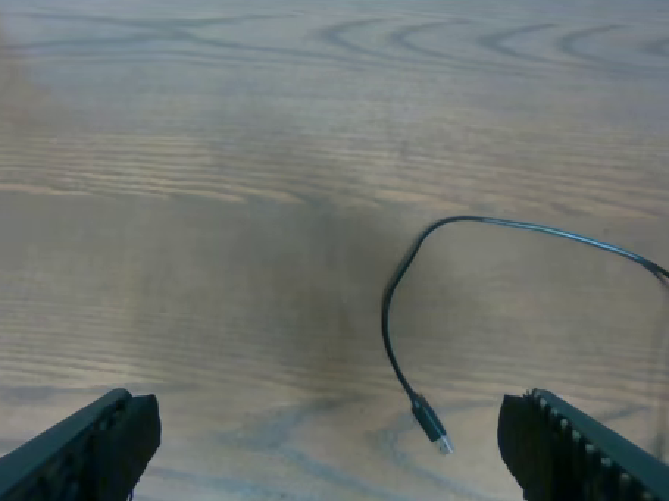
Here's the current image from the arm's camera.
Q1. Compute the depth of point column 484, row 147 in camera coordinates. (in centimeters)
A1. 50.7

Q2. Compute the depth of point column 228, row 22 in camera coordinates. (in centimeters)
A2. 60.5

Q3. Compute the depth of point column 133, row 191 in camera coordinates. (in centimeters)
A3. 48.4

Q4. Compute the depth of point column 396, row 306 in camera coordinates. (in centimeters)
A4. 42.4

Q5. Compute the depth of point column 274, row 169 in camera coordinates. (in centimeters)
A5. 49.6

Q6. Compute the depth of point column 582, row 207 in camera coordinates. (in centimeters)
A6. 47.0

